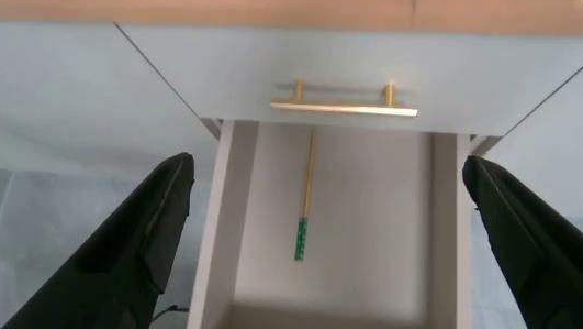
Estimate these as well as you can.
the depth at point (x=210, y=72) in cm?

37.2 cm

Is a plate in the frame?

No

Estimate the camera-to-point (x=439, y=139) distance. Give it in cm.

59.0 cm

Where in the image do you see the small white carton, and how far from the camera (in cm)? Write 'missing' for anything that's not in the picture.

missing

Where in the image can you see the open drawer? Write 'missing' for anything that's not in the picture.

(x=382, y=241)

